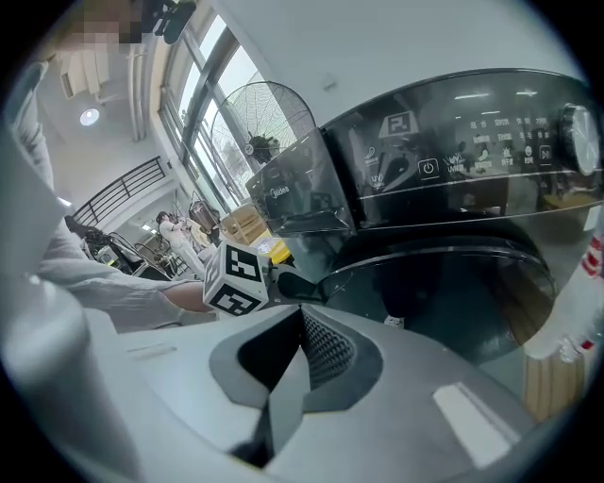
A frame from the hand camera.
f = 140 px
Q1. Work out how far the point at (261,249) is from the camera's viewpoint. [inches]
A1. 29.2 inches

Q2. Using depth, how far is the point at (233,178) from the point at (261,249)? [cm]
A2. 203.5 centimetres

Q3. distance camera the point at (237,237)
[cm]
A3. 112.9 centimetres

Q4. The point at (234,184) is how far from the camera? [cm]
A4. 223.9 centimetres

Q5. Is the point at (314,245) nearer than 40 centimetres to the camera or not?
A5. yes

